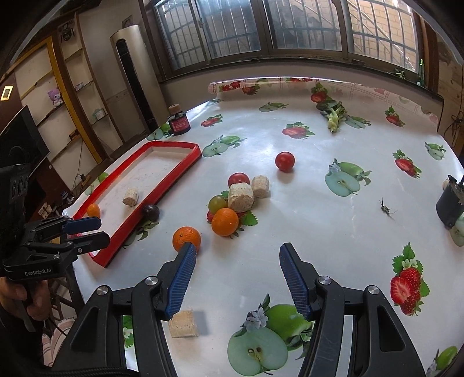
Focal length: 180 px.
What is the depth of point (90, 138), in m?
1.444
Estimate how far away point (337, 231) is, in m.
0.195
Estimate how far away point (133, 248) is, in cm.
24.0
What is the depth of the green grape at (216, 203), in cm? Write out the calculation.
Real size ≈ 2.6 cm
Edge pixels: (208, 208), (224, 199)
Size in the image = √((224 − 208)² + (208 − 199)²) = 18 px
Distance = focal length × real size ÷ size in the image = 180 × 2.6 ÷ 18 = 26.0 cm
